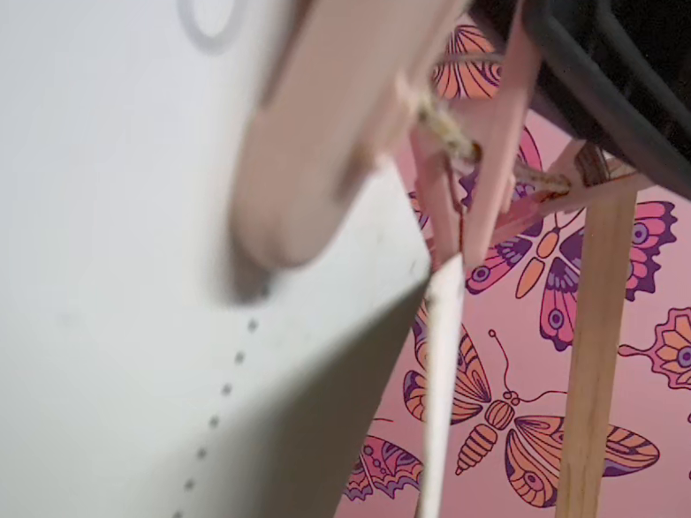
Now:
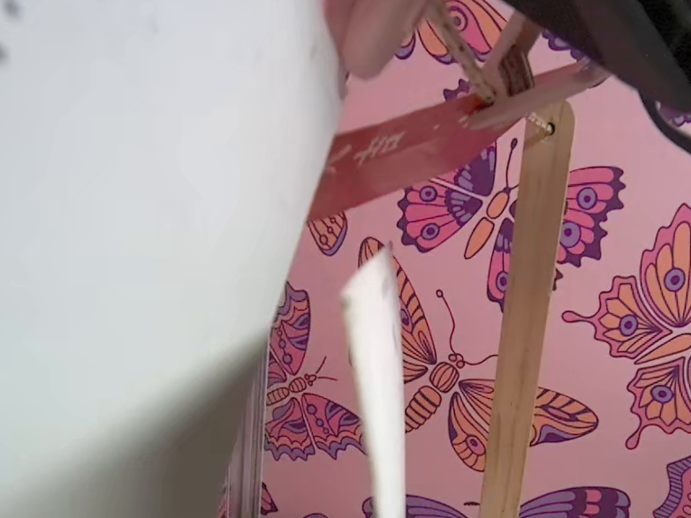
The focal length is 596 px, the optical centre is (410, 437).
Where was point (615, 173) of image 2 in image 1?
[666, 207]
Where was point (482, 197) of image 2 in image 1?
[532, 238]
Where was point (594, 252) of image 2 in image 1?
[647, 286]
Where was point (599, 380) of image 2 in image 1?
[659, 413]
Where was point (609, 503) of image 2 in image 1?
out of view
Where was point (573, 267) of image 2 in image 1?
[627, 302]
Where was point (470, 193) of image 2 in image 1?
[519, 235]
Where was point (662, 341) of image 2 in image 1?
out of view
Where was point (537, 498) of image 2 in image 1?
out of view
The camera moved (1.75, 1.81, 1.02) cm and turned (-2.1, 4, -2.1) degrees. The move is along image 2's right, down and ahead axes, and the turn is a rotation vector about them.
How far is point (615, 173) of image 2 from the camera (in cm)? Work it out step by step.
In image 1: (666, 207)
Lens distortion: small, but non-square pixels can throw off triangulation
Estimated depth ≈ 58.9 cm
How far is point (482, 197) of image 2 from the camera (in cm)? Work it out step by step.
In image 1: (532, 238)
Lens distortion: small, but non-square pixels can throw off triangulation
Estimated depth ≈ 63.6 cm
